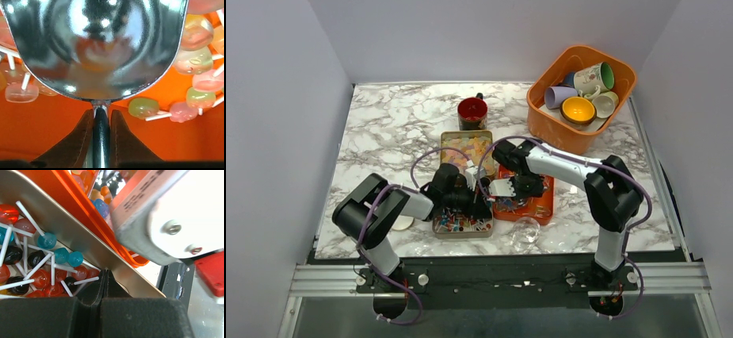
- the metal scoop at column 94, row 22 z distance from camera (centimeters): 10.4
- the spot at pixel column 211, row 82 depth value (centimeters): 16.4
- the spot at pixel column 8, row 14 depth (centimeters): 9.5
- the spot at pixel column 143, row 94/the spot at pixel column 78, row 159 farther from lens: spot at pixel column 143, row 94
